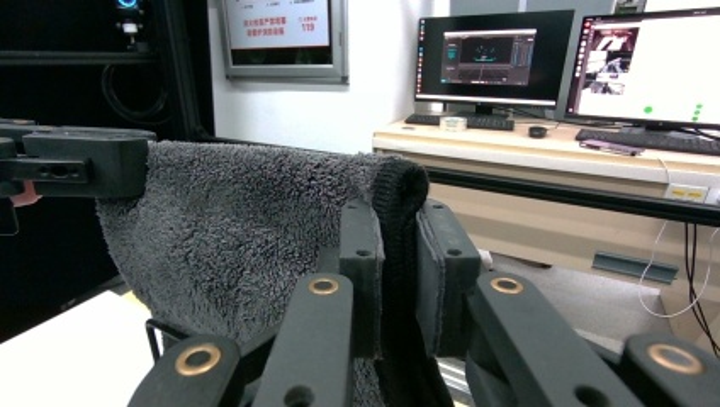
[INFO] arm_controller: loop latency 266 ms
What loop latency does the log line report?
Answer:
The log line reports a loop latency of 266 ms.
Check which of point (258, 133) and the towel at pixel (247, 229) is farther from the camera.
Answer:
point (258, 133)
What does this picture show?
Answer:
It shows a fuzzy grey cloth being held up by dark robot-style grippers in a room with a computer desk.
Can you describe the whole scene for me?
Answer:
A dark gripper in the foreground pinches one side of a fuzzy grey cloth, while another dark gripper holds it at the left. Behind them is a light wooden desk with two monitors and keyboards against a pale wall. A framed screen or sign with red writing hangs on the wall, and a white surface is visible at the lower left.
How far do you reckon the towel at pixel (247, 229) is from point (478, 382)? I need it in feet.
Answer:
0.3ft
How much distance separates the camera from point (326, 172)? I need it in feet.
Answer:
0.3ft
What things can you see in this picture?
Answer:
I can see dark gripper parts, a fuzzy grey cloth, a desk, two monitors, keyboards, a mouse, cables, a white surface and a framed display on the wall.
